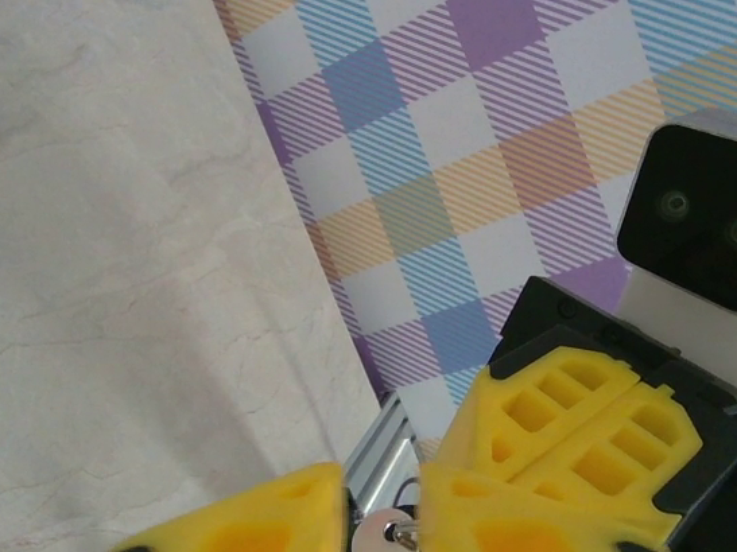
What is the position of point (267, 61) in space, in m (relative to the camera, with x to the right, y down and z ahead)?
(-0.136, -0.289, 0.718)

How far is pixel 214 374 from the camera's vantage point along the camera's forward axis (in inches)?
17.86

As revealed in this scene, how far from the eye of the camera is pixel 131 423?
1.204 feet

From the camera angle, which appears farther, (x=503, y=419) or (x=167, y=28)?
(x=167, y=28)

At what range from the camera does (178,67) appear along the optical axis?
0.55 metres

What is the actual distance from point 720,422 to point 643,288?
0.05m

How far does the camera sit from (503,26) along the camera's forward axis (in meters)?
0.61

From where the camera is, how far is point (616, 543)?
0.06m

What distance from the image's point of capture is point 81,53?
0.44 metres

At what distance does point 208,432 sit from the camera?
426 mm

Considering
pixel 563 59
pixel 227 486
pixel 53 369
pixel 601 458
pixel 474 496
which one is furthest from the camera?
pixel 563 59

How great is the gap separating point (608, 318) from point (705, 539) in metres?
0.06

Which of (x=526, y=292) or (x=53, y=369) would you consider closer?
(x=526, y=292)

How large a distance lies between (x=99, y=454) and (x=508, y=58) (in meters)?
0.57

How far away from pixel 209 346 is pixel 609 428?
0.40 meters

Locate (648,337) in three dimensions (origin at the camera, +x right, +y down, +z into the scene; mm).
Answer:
(83, 18, 154)

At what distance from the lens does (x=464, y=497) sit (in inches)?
2.94

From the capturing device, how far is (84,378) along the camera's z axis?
0.35 m

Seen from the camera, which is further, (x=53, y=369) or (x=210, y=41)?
(x=210, y=41)

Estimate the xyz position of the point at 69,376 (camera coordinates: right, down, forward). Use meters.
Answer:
(-0.192, 0.065, 0.339)

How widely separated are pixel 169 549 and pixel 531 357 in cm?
9.8

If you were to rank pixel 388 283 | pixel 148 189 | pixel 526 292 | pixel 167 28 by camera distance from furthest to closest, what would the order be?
pixel 388 283 → pixel 167 28 → pixel 148 189 → pixel 526 292

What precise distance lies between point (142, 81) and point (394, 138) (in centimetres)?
30.8
